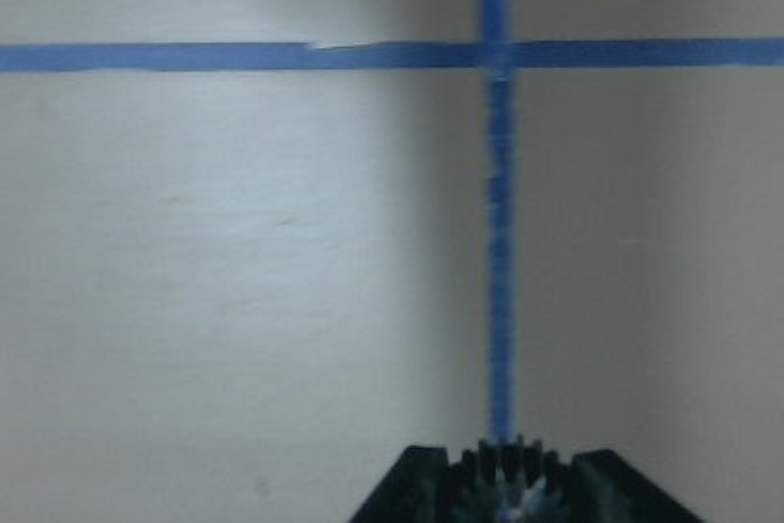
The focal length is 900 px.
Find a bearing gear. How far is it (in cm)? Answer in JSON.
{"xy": [512, 522], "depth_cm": 14.2}
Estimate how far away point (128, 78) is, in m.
0.321
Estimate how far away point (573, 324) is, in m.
0.362
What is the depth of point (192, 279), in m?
0.354
